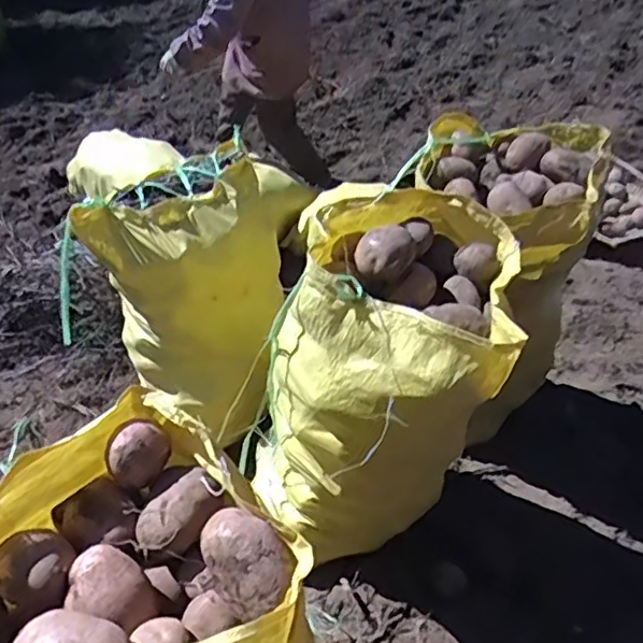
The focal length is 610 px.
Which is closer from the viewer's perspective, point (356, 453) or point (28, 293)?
point (356, 453)

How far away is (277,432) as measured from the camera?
107.6 cm

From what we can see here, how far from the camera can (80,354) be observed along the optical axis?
6.663ft

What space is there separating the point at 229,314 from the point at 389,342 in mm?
523

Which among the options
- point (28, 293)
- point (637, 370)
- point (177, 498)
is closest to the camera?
point (177, 498)

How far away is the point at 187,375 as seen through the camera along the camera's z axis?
138.1 cm

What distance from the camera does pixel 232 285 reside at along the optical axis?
1.240 meters

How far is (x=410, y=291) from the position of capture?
38.73 inches

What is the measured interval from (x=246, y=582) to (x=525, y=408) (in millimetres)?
1125

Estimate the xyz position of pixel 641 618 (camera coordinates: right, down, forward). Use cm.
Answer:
(61.2, 56.8, 118.0)

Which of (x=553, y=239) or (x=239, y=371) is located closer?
(x=553, y=239)

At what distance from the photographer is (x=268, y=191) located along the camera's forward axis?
251.9 centimetres

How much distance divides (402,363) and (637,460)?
999mm

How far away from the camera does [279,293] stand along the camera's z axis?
1.308 m

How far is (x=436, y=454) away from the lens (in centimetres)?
101.4

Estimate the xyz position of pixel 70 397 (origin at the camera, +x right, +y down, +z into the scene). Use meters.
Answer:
(-0.765, 0.231, 1.855)

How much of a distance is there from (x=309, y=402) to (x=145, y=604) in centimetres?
37.4

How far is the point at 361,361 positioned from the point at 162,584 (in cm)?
35.7

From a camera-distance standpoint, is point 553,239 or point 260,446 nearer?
point 553,239

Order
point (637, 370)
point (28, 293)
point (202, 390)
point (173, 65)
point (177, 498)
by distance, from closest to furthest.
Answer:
point (177, 498) < point (202, 390) < point (637, 370) < point (28, 293) < point (173, 65)

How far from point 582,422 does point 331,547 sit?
768 millimetres

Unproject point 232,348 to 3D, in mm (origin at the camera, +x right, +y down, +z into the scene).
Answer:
(-184, 57, 1267)

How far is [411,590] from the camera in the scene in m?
1.200
